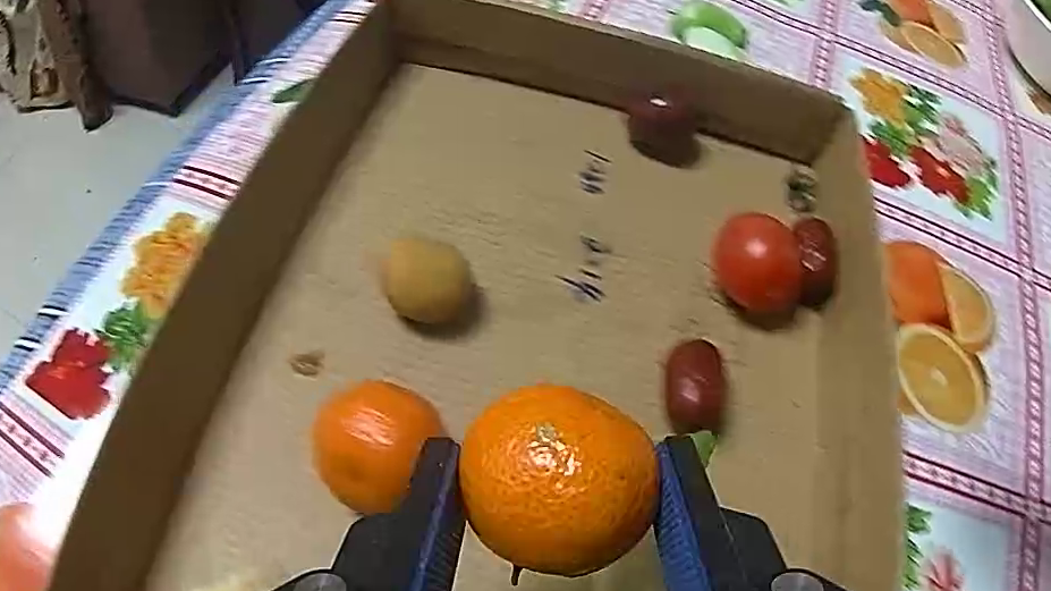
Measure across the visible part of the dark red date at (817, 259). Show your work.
Real size ≈ 3.3 cm
Edges: (813, 219), (822, 307)
Size in the image = √((822 - 813)² + (307 - 219)²) = 88 px
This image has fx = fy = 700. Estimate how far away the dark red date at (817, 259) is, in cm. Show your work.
Distance = focal length · real size / size in the image = 700 · 3.3 / 88 = 26.2 cm
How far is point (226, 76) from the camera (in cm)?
142.5
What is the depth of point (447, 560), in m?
0.10
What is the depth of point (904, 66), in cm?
35.6
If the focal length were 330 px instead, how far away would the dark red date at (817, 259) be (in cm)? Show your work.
Distance = focal length · real size / size in the image = 330 · 3.3 / 88 = 12.4 cm
